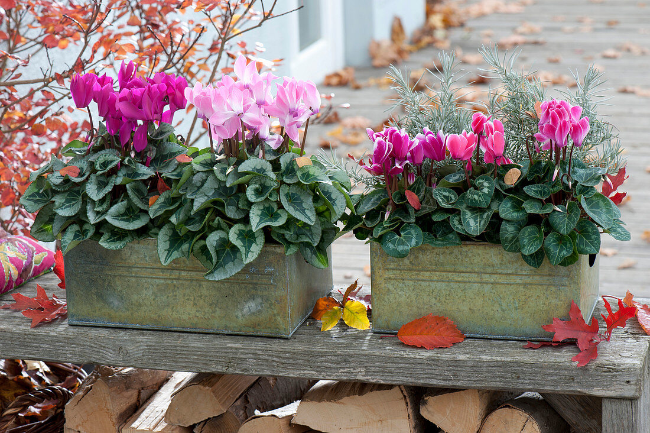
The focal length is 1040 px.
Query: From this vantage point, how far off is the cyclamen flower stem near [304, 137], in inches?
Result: Around 58.5 in.
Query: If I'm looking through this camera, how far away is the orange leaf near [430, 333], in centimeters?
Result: Around 143.9 cm.
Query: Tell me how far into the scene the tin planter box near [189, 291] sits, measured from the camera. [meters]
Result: Around 1.484 m.
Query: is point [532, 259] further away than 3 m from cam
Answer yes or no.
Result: No.
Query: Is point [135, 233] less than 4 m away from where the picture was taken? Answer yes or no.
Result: Yes.
